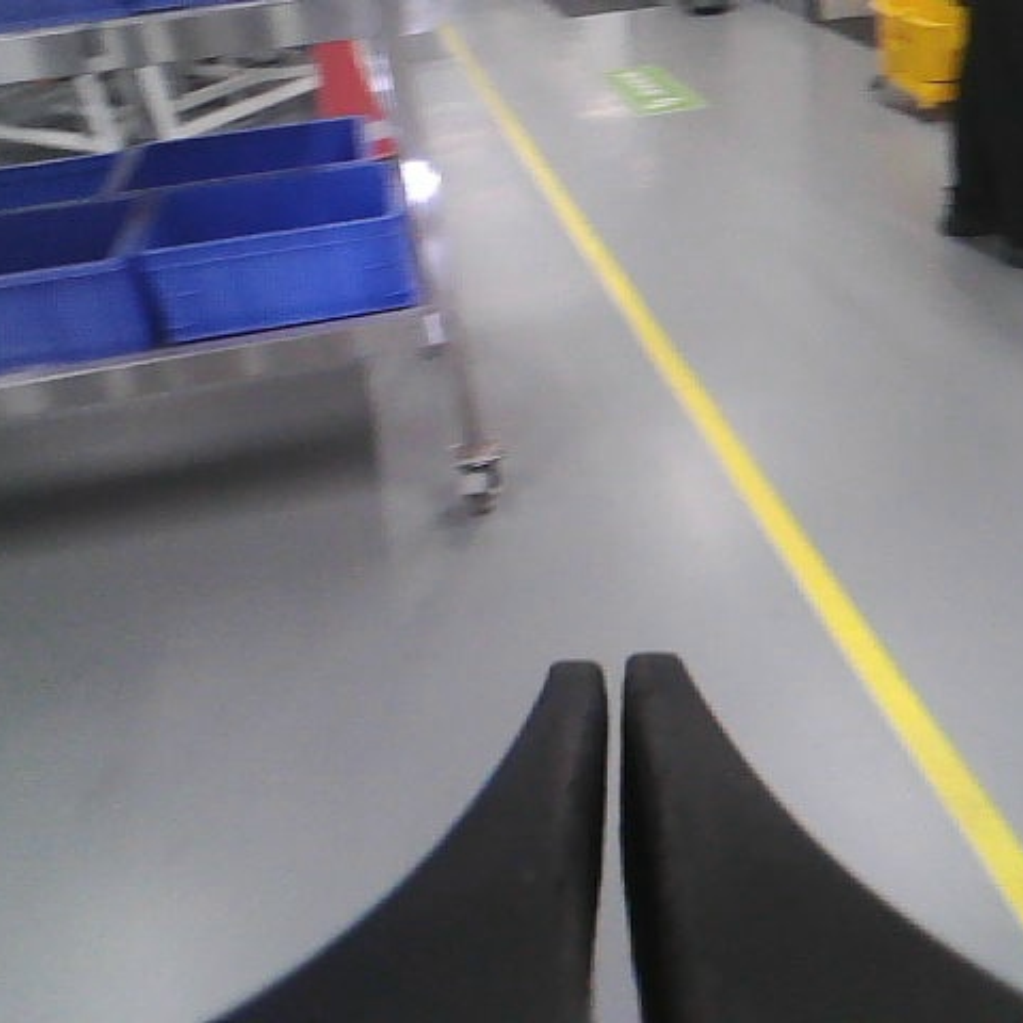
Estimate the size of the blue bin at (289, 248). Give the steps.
Real span ≈ 41.6 cm
Opposite edges: (145, 271), (409, 230)
Span in pixels = sqrt((409 - 145)^2 + (271 - 230)^2) = 267 px
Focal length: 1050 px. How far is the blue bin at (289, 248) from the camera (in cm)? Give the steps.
Depth = focal length * real span / span in pixels = 1050 * 41.6 / 267 = 163.6 cm
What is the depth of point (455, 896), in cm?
7.1
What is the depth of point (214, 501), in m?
2.04
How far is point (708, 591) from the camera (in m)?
1.70
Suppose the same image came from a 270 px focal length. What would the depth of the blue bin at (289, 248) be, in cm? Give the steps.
Depth = focal length * real span / span in pixels = 270 * 41.6 / 267 = 42.1 cm
